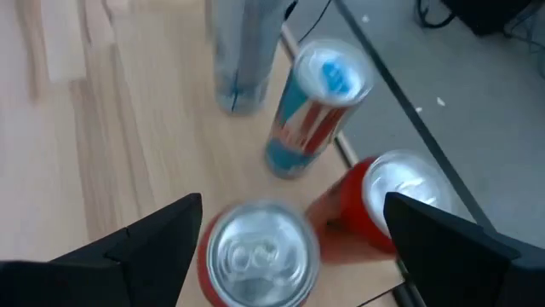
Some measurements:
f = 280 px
<question>Pretend the robot grabs the silver can @ x=247, y=20 and brings it to the red can @ x=345, y=216. Does the gripper carry it left or right in the frame?
A: right
B: left</question>
<answer>A: right</answer>
<question>Regarding the picture, is the red can @ x=345, y=216 down or up from the silver can @ x=247, y=20?
A: up
B: down</question>
<answer>B: down</answer>
